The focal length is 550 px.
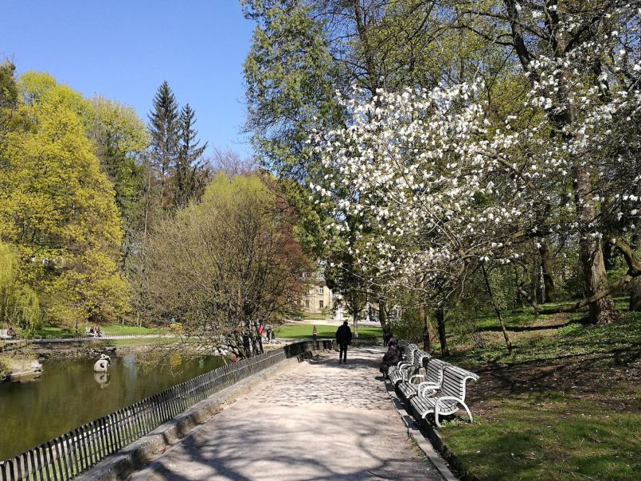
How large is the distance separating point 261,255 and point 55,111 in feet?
70.1

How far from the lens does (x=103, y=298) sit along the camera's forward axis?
32.6m

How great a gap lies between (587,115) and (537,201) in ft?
5.85

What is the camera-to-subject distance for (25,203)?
30677 mm

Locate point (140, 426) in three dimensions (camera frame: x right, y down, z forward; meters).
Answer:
(-2.76, 2.85, 8.36)

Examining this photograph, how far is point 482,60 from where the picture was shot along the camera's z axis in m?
16.0

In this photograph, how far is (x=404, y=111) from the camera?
11910mm

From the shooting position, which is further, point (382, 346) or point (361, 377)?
point (382, 346)

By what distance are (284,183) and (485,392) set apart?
1271cm

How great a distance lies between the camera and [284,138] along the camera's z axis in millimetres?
19640

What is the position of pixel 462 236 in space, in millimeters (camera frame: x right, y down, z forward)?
(2670, -67, 10359)

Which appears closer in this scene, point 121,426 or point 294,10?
point 121,426

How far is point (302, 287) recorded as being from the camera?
31.0 metres

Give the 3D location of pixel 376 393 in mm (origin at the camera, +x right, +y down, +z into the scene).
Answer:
(1327, 3654, 13067)

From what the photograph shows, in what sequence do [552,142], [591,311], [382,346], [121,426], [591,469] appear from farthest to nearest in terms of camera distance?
[382,346], [591,311], [552,142], [121,426], [591,469]

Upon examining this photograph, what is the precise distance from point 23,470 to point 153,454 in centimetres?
209

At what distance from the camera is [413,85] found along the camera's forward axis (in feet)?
53.8

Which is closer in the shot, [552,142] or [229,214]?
[552,142]

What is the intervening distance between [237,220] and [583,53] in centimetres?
1328

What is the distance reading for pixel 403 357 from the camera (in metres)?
16.2

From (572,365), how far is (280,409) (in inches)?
230

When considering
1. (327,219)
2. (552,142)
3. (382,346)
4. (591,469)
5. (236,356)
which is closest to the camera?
(591,469)

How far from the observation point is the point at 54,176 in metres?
31.9
